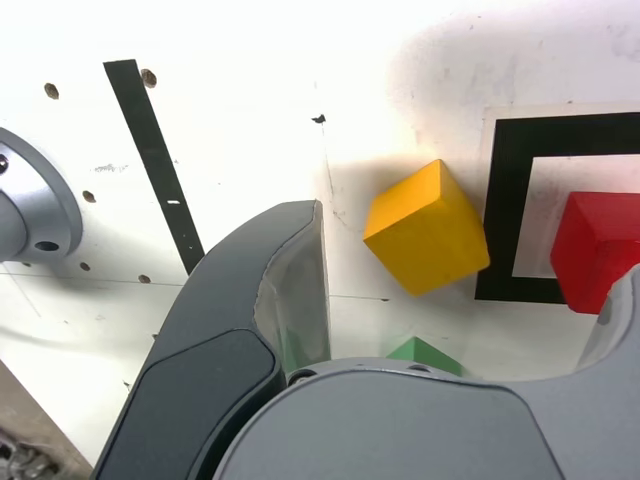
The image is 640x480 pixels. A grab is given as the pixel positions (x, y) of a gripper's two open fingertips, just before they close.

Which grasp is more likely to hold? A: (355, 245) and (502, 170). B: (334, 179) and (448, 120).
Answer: A

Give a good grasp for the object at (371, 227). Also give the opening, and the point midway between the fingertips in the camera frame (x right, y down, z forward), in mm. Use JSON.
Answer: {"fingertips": [[349, 220], [509, 214]], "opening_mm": 78, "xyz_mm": [54, -12, 196]}

